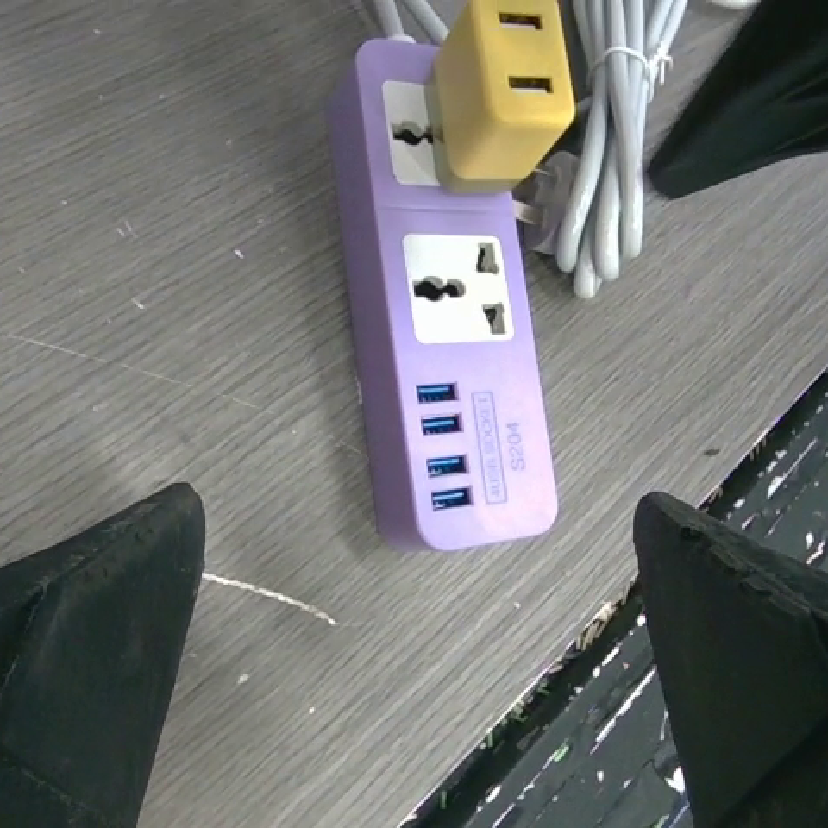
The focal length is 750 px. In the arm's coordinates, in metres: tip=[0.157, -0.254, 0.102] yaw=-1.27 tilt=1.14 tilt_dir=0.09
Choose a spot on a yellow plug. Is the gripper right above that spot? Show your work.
Yellow plug: at (502, 99)
Spot straight below the gripper: (302, 534)
Offset right in the image ≈ 0.027 m
Offset up in the image ≈ 0.107 m
Image right, in the arm's axes = (cos(yaw), sin(yaw)) = (cos(-1.27), sin(-1.27)) = (0.296, -0.955)
Image up, in the arm's axes = (-sin(yaw), cos(yaw)) = (0.955, 0.296)
Move = offset right * image right + offset up * image up = 0.027 * (0.296, -0.955) + 0.107 * (0.955, 0.296) = (0.110, 0.006) m
Goal = tip + move = (0.157, -0.254) + (0.110, 0.006) = (0.267, -0.248) m
Distance to move = sqrt(0.110^2 + 0.006^2) = 0.110 m
Lined up (within 0.02 m)? 0.110 >= 0.02, so no
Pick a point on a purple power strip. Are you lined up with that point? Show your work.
Purple power strip: at (432, 245)
Spot straight below the gripper: (302, 534)
Offset right in the image ≈ 0.028 m
Offset up in the image ≈ 0.086 m
Image right, in the arm's axes = (cos(yaw), sin(yaw)) = (cos(-1.27), sin(-1.27)) = (0.296, -0.955)
Image up, in the arm's axes = (-sin(yaw), cos(yaw)) = (0.955, 0.296)
Move = offset right * image right + offset up * image up = 0.028 * (0.296, -0.955) + 0.086 * (0.955, 0.296) = (0.090, -0.001) m
Goal = tip + move = (0.157, -0.254) + (0.090, -0.001) = (0.247, -0.255) m
Distance to move = sqrt(0.090^2 + (-0.001)^2) = 0.090 m
Lined up (within 0.02 m)? 0.090 >= 0.02, so no
